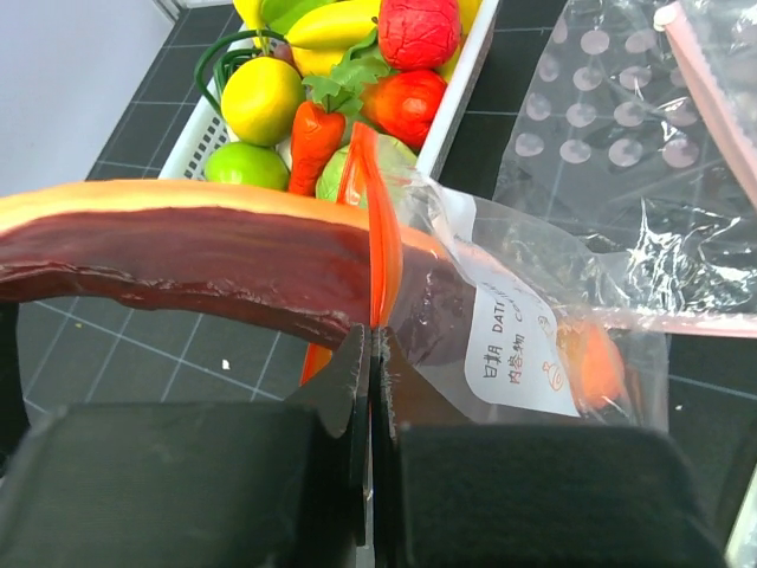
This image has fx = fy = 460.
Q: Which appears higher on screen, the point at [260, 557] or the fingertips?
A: In the picture, the fingertips appear higher than the point at [260, 557].
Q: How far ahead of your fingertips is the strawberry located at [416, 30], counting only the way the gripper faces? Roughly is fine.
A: Something like 28 centimetres.
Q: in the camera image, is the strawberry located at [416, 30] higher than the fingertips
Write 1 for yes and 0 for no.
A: 1.
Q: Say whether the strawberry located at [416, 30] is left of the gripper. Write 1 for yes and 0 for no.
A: 0
